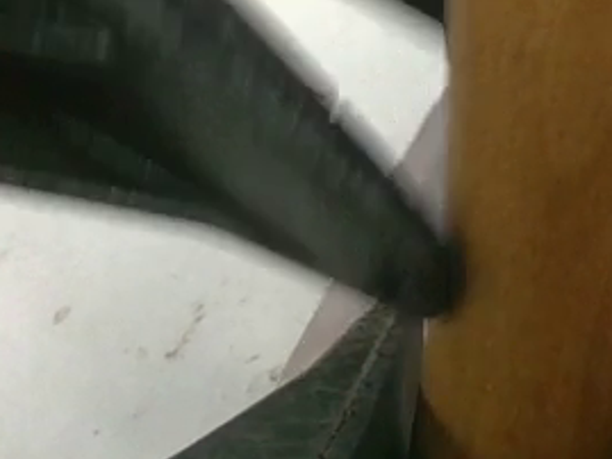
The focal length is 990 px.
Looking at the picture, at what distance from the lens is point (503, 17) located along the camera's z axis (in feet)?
0.250

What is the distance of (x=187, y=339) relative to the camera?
30.1 cm

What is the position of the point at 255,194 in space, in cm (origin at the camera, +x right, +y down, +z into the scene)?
(-0.4, -0.3, 8.9)

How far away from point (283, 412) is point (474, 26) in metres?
0.043

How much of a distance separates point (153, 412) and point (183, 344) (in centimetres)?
2.1

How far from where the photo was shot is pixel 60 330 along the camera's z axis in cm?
34.1

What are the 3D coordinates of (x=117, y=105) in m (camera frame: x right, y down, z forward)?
(-0.016, -0.011, 0.093)

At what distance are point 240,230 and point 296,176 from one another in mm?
15

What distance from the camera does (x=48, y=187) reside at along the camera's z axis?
10.9cm

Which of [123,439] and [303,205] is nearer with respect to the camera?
[303,205]

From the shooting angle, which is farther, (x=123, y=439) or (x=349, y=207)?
(x=123, y=439)

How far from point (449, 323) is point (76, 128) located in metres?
0.042

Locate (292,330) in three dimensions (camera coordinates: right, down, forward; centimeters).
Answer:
(-0.2, 2.7, 27.7)

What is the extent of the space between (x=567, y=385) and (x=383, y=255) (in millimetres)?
24

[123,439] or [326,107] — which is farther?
[123,439]

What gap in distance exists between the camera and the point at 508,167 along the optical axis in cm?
8.3

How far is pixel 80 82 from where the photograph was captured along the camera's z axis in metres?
0.095

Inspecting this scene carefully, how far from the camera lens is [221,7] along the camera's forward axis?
0.271 feet

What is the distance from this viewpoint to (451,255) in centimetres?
9.3

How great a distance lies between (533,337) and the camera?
0.092 meters

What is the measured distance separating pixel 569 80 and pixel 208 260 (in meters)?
0.250
